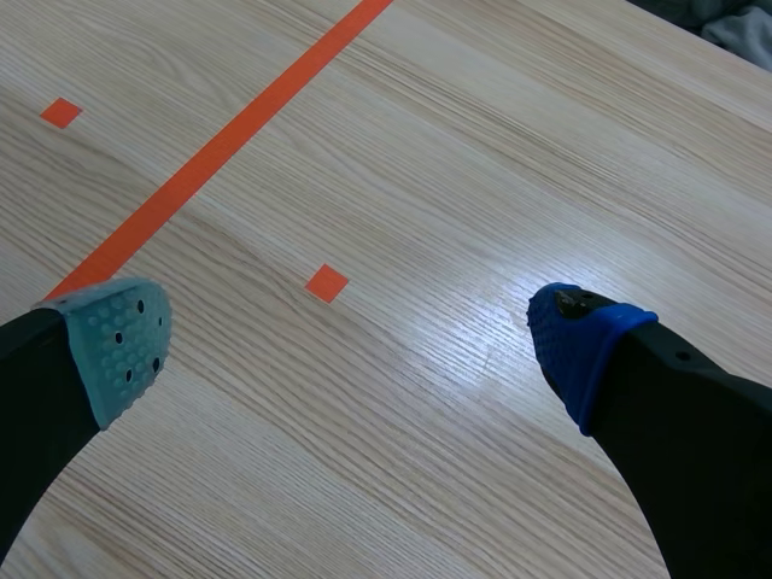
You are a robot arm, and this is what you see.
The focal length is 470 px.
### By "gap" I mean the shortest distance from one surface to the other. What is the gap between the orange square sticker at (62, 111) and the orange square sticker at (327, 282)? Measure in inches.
8

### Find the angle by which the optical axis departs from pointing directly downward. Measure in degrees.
24

